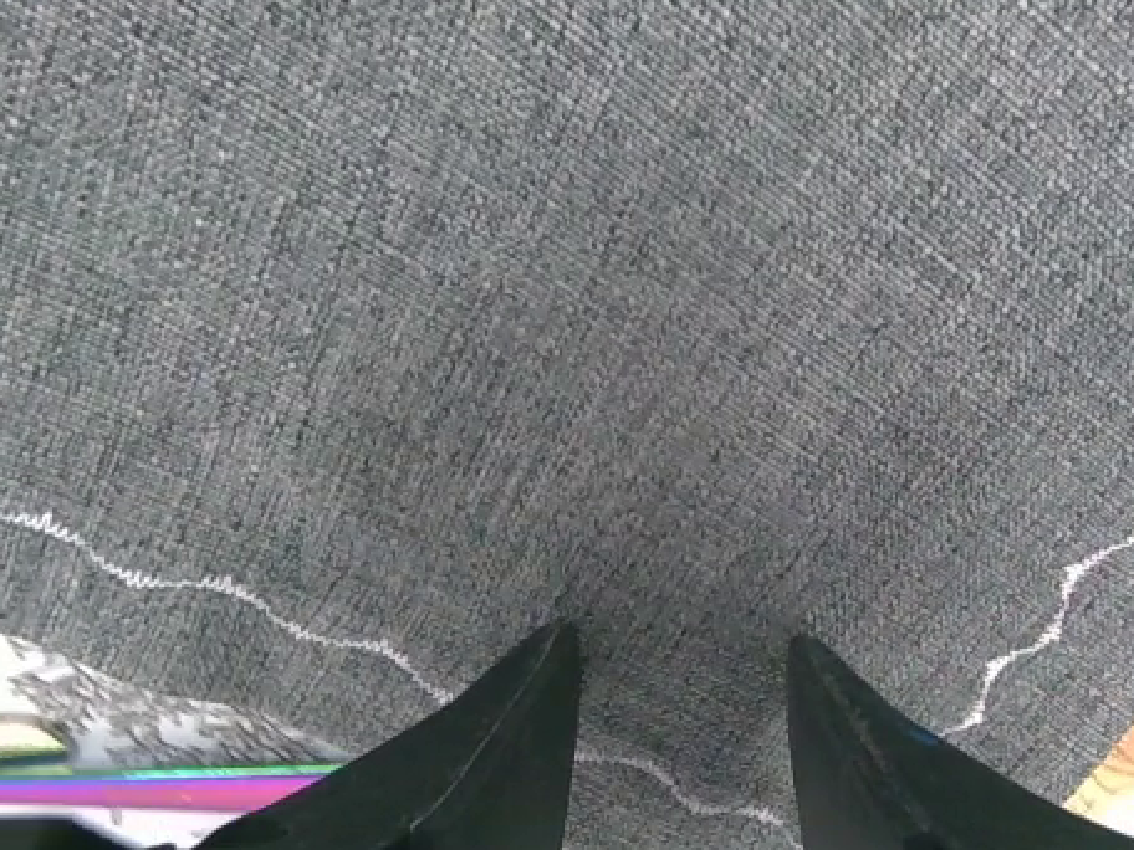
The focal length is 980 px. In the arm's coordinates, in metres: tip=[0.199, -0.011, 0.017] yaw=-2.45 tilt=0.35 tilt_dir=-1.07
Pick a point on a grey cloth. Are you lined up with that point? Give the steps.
Grey cloth: pixel (705, 297)
Going straight down, the gripper lands at: (679, 644)
Error right in the image ≈ 0.003 m
Error up in the image ≈ 0.056 m
Image right, in the arm's axes = (cos(yaw), sin(yaw)) = (cos(-2.45), sin(-2.45)) = (-0.770, -0.638)
Image up, in the arm's axes = (-sin(yaw), cos(yaw)) = (0.638, -0.770)
Move = error right · image right + error up · image up = 0.003 · (-0.770, -0.638) + 0.056 · (0.638, -0.770) = (0.033, -0.045) m
Target = tip + move = (0.199, -0.011) + (0.033, -0.045) = (0.232, -0.056) m
Distance to move = √(0.033² + (-0.045)²) = 0.056 m
Lined up (within 0.02 m)? 0.056 ≥ 0.02, so no
